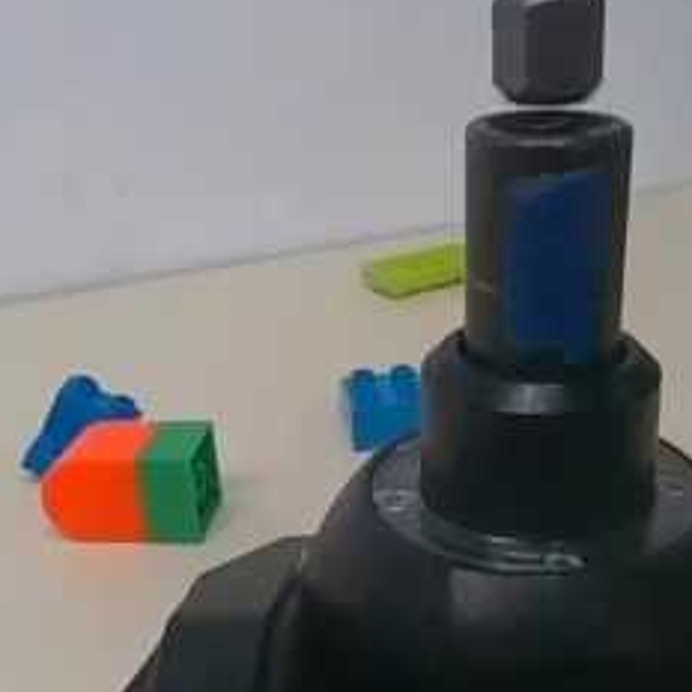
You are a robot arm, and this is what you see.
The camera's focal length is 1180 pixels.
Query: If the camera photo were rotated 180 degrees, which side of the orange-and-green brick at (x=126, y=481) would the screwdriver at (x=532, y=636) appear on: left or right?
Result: Left.
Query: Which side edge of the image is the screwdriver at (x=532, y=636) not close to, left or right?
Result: Left.
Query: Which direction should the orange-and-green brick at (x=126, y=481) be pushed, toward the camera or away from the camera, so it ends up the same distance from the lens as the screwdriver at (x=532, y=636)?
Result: Toward the camera.
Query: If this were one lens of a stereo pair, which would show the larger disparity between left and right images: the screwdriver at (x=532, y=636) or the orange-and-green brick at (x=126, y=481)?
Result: The screwdriver.
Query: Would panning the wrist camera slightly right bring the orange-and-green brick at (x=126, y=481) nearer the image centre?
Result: No.
